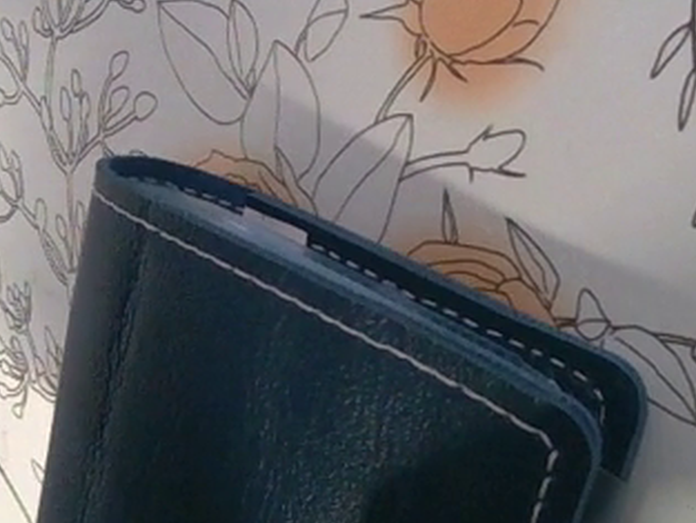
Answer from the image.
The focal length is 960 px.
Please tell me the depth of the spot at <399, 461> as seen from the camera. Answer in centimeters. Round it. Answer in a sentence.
The z-distance from the camera to the spot at <399, 461> is 9 centimeters.
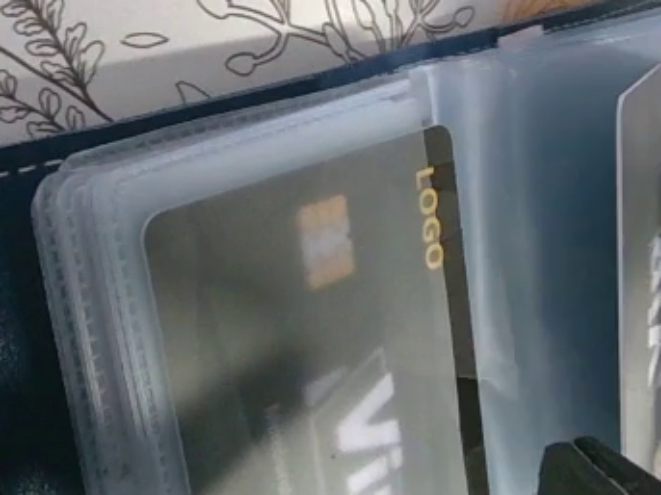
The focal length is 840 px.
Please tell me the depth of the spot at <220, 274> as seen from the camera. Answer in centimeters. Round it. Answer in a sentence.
The z-distance from the camera to the spot at <220, 274> is 10 centimeters.
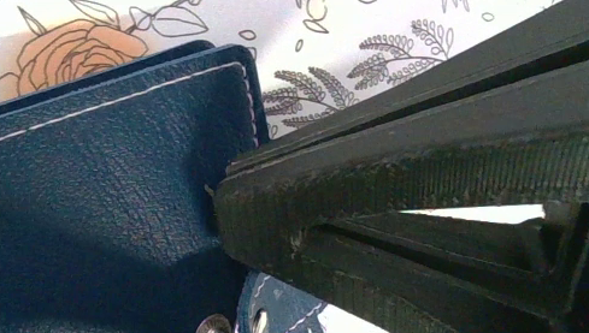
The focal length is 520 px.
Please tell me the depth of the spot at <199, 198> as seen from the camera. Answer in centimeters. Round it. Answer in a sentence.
The z-distance from the camera to the spot at <199, 198> is 9 centimeters.
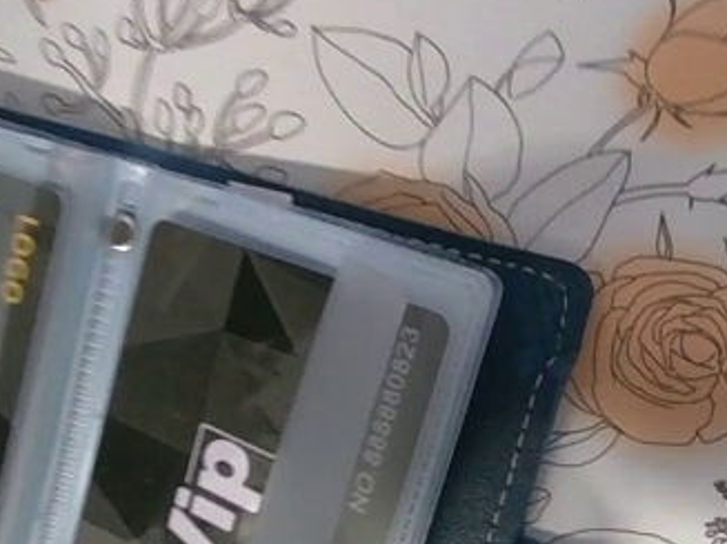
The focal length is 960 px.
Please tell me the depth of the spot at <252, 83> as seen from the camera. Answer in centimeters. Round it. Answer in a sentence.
The z-distance from the camera to the spot at <252, 83> is 16 centimeters.
